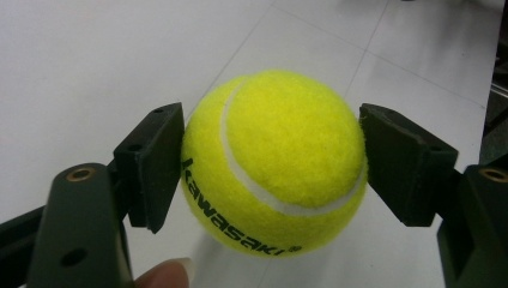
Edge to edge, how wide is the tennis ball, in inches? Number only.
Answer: 2.5
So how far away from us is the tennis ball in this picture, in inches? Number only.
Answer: 3.0
